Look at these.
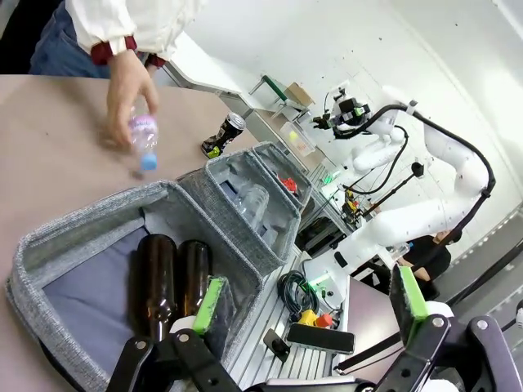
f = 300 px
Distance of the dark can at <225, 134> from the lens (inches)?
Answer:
About 28.7 in
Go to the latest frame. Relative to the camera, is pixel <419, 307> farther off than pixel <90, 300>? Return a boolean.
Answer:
False
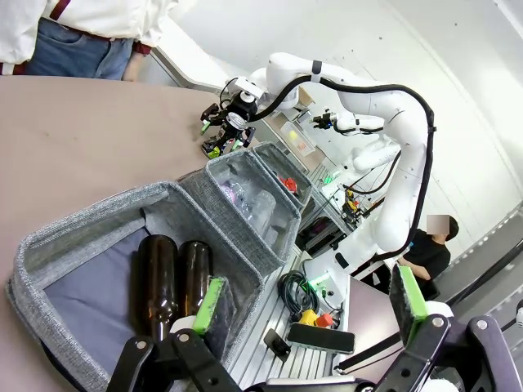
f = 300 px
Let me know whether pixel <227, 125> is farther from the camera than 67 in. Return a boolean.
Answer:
False
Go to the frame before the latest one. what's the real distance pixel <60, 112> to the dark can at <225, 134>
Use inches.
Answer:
About 15.8 in
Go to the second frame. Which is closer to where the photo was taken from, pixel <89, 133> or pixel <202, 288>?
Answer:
Pixel <202, 288>
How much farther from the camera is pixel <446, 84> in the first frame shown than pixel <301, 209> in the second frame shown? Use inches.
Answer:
54.0 in
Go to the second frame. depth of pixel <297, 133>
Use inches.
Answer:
About 80.7 in
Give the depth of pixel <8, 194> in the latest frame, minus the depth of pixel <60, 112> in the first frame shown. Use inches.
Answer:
-6.2 in
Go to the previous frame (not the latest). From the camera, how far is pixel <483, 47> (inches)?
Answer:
About 75.1 in
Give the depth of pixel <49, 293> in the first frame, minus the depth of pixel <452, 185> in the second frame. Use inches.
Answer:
-85.1 in
